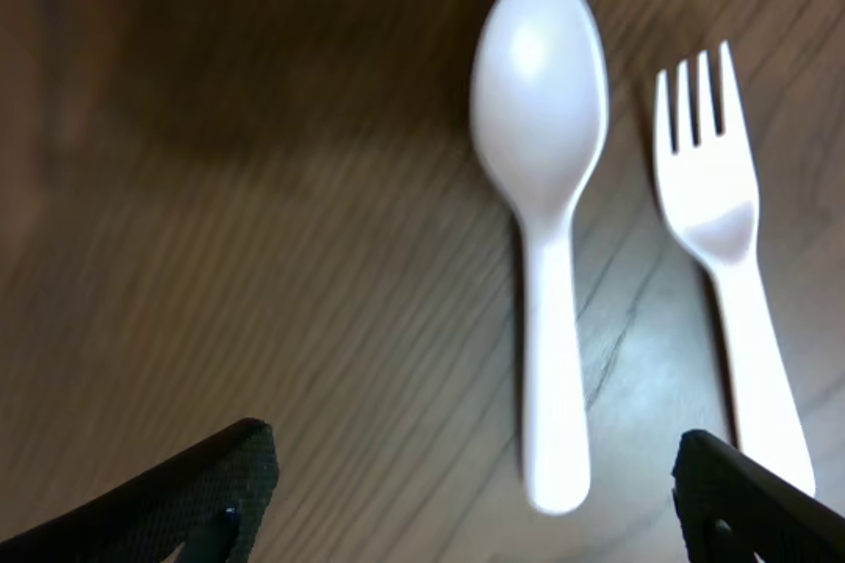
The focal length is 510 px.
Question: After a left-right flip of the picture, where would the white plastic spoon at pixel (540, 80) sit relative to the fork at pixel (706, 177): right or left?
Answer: Right

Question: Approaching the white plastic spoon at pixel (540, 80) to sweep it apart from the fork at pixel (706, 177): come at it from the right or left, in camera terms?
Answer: Right

